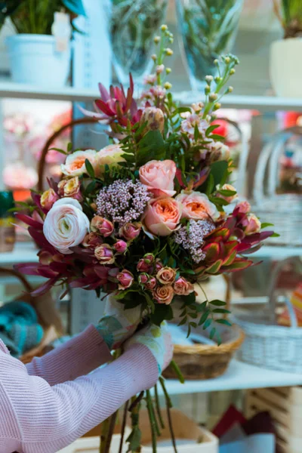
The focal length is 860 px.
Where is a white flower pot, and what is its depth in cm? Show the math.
Position in the image: (38, 60)
Edges: (7, 44), (68, 75)
Size in the image = √((68 − 7)² + (75 − 44)²) = 68 px
Physical size ≈ 19.5 cm
Depth = focal length × physical size / size in the image = 860 × 19.5 / 68 = 246.6 cm
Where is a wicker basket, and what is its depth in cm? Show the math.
Position in the image: (207, 356)
Edges: (165, 377), (244, 337)
Size in the image = √((244 − 165)² + (377 − 337)²) = 89 px
Physical size ≈ 25.6 cm
Depth = focal length × physical size / size in the image = 860 × 25.6 / 89 = 247.4 cm
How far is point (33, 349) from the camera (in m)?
2.434
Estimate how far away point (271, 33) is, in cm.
337.0
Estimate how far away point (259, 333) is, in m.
2.667
